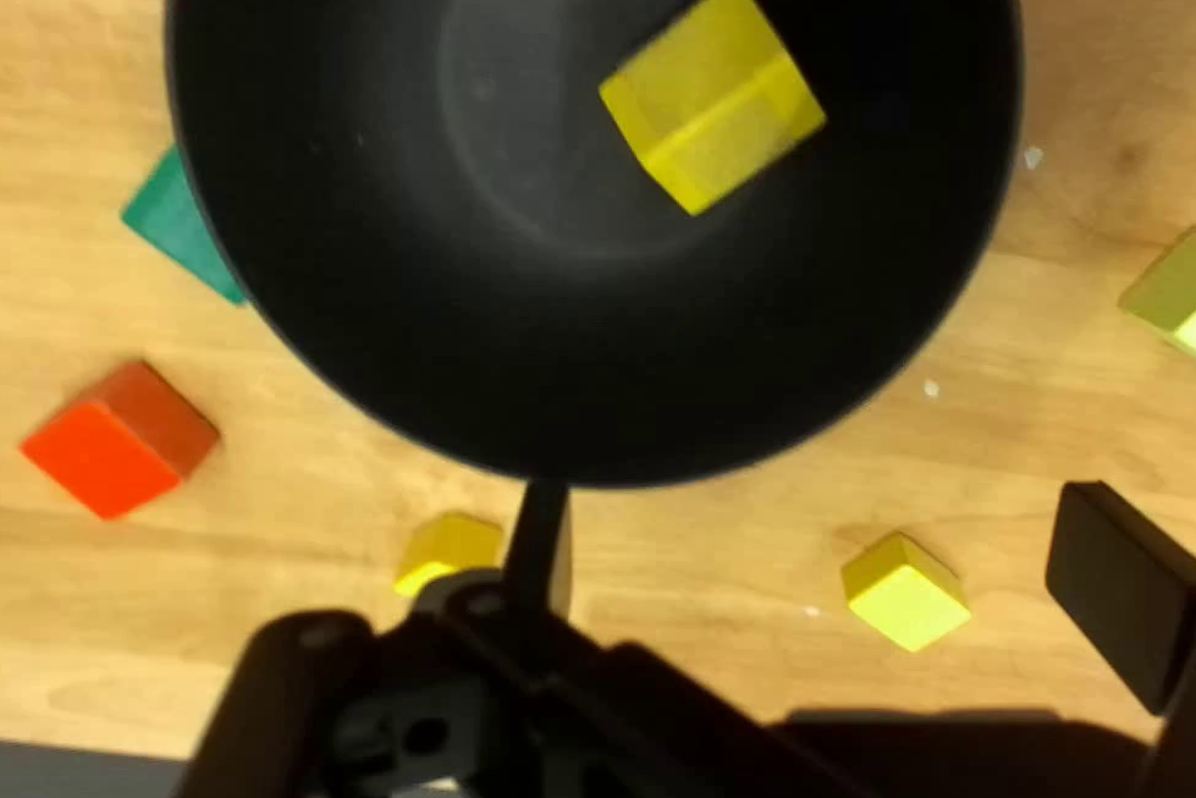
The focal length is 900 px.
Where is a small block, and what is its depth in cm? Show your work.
Position in the image: (121, 444)
Edge pixels: (71, 493), (174, 390)
Apparent size = √((174 − 71)² + (493 − 390)²) = 146 px
True size ≈ 4.5 cm
Depth = focal length × true size / apparent size = 900 × 4.5 / 146 = 27.7 cm
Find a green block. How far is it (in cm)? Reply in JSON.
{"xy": [164, 218], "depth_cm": 23.2}
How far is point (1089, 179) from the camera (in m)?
0.25
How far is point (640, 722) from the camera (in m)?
0.09
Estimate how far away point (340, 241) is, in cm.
22.5
